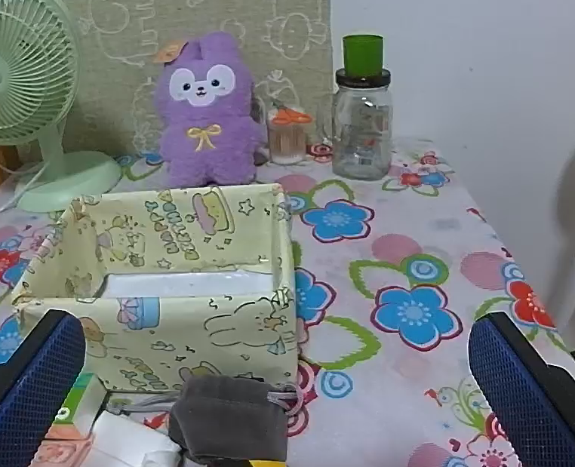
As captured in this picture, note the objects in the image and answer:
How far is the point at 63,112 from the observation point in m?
0.519

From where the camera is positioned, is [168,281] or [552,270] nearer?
[168,281]

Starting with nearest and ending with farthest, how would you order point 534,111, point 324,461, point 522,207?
point 324,461 → point 534,111 → point 522,207

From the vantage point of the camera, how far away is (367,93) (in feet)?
1.817

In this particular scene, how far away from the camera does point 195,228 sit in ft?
1.366

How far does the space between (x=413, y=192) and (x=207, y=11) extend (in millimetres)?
392

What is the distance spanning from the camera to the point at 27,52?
437mm

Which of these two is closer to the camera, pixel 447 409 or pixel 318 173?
pixel 447 409

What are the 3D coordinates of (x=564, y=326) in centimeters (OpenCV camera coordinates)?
(58.7, 21.2, 85.4)

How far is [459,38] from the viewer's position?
643 mm

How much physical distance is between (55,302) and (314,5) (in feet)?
1.791

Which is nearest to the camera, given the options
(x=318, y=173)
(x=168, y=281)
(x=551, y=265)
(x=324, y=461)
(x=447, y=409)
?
(x=324, y=461)

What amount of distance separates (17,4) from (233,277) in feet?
1.272

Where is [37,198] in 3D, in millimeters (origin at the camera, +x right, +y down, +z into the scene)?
(-351, -42, 586)

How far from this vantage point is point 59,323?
9.8cm

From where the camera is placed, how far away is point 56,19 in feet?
1.450

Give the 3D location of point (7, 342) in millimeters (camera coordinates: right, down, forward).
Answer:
(-260, 110, 373)

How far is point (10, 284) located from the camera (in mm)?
449

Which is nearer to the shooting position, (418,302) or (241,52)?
(418,302)

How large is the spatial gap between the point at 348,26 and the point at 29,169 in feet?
1.802

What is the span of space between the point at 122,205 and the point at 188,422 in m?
0.211

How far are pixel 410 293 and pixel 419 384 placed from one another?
0.349ft

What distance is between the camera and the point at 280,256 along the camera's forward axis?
12.46 inches
